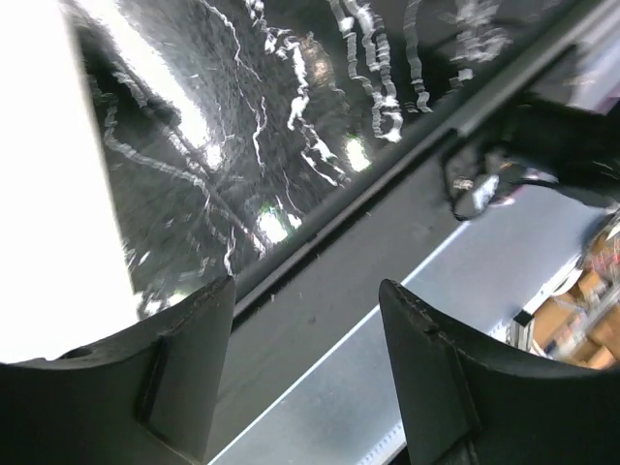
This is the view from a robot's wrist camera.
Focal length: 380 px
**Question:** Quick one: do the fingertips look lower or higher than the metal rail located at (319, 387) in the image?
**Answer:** higher

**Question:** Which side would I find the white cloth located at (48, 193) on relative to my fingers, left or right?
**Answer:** left

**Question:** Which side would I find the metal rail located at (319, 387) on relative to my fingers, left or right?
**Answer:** right

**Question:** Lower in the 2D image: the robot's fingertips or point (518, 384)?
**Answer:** point (518, 384)

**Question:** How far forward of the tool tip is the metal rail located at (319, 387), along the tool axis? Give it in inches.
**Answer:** 2.5 in

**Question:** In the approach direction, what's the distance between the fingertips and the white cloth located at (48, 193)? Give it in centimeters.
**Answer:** 5.4 cm

